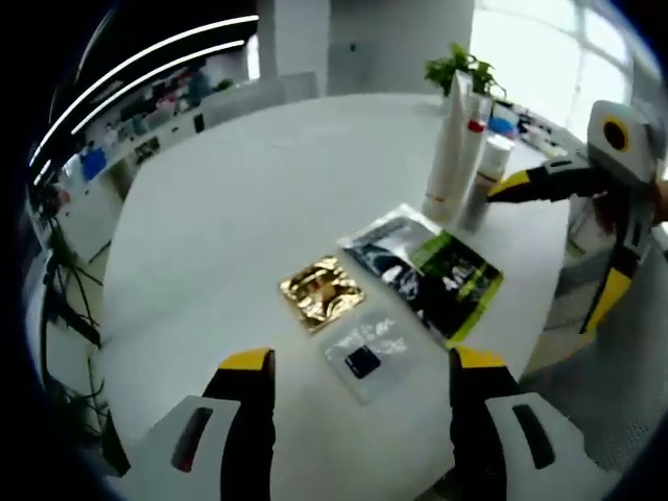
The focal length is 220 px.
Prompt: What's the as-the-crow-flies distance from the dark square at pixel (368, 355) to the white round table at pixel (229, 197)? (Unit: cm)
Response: approx 31.0 centimetres

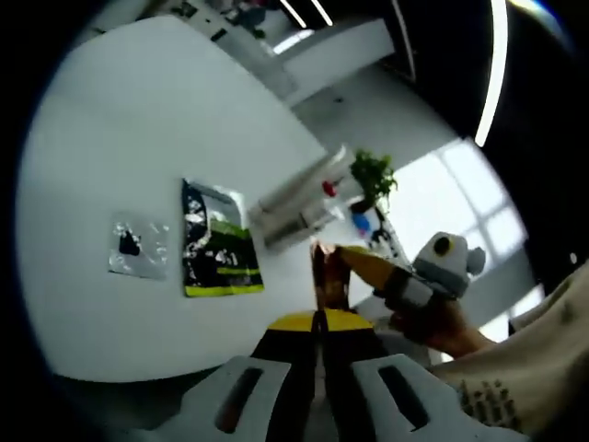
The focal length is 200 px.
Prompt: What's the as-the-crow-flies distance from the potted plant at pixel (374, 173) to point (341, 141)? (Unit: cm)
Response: approx 192.3 centimetres

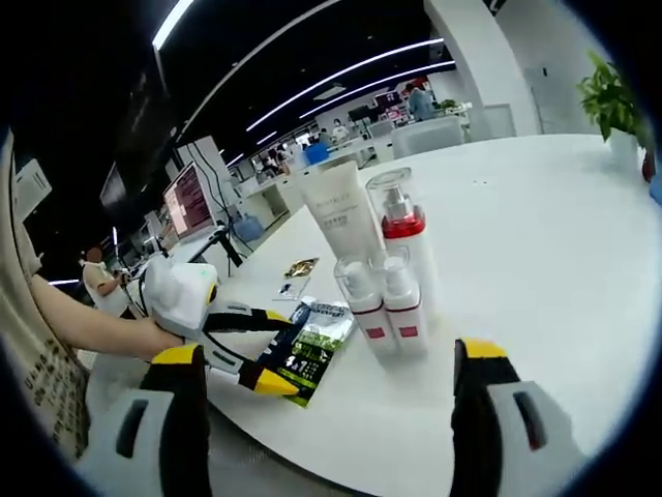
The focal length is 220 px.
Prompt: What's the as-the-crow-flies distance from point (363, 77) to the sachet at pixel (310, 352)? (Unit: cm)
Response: approx 599.3 centimetres

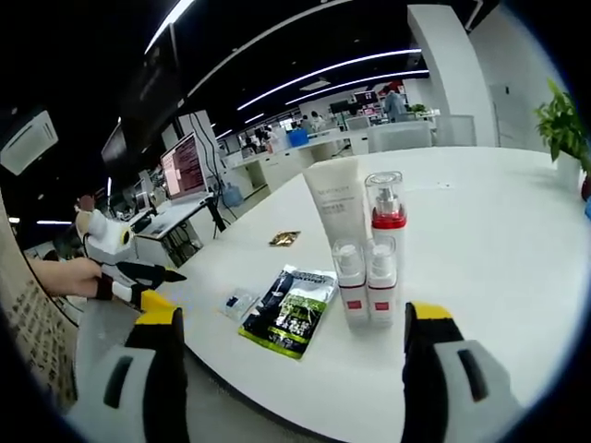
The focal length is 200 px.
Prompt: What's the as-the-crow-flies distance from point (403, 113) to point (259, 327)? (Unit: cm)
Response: approx 395.2 centimetres

